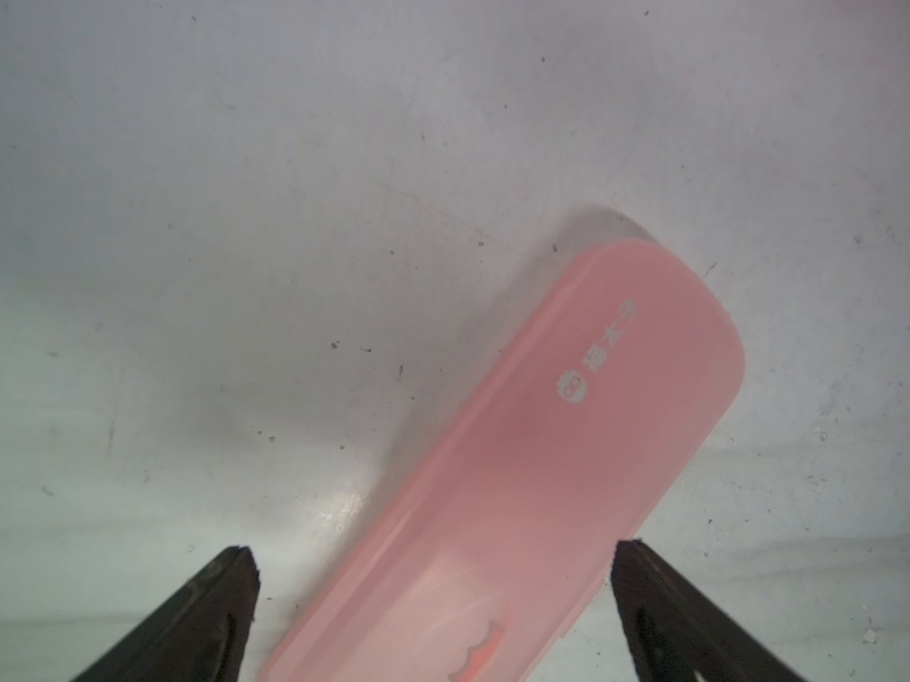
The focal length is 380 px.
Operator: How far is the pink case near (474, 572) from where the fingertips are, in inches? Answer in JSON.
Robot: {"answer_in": 2.4}
